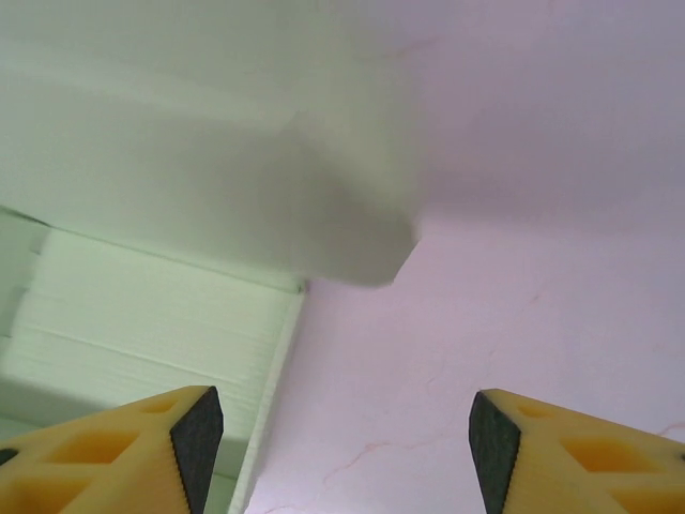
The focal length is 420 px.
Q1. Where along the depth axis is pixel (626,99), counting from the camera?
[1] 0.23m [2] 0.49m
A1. 1

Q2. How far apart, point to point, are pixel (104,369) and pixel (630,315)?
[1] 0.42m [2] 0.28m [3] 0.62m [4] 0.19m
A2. 2

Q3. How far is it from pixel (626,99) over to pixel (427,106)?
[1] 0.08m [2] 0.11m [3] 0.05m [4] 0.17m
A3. 2

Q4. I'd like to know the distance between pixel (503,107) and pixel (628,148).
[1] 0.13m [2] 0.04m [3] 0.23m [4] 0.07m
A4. 4

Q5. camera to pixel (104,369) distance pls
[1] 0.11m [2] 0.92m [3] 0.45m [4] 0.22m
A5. 4

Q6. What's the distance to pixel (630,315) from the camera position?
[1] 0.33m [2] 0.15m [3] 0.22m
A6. 3

